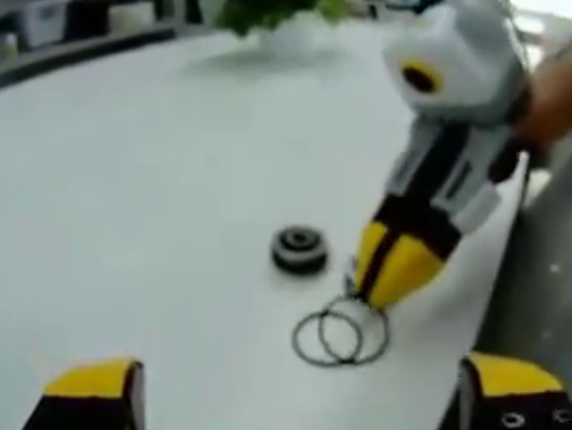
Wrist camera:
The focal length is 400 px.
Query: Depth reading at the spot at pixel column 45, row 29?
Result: 186cm.
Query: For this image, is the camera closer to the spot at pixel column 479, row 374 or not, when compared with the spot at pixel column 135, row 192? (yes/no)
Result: Yes.
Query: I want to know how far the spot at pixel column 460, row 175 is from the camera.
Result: 22cm.
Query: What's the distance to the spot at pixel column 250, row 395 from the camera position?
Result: 21cm.
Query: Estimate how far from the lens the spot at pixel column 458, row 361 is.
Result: 22cm.
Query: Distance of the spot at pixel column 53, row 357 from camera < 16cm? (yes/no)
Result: No.
